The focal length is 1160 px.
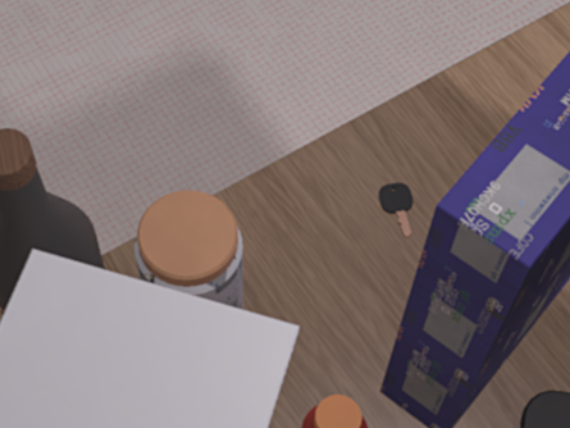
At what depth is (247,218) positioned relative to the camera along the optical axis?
95.0 cm

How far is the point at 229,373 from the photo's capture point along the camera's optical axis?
56.9 cm

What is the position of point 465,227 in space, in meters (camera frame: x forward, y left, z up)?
(0.624, -0.095, -0.007)

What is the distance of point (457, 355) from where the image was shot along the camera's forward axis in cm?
74.4

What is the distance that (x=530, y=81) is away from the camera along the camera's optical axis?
1023mm

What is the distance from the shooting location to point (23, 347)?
0.572m

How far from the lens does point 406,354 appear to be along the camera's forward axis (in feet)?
2.612

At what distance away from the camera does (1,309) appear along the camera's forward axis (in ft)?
2.441

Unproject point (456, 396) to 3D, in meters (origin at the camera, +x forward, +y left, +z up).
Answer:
(0.792, -0.116, -0.124)

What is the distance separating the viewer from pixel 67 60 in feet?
5.778

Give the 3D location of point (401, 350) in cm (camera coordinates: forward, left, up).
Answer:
(79.7, -7.9, -9.3)

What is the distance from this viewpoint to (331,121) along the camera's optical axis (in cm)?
172.1
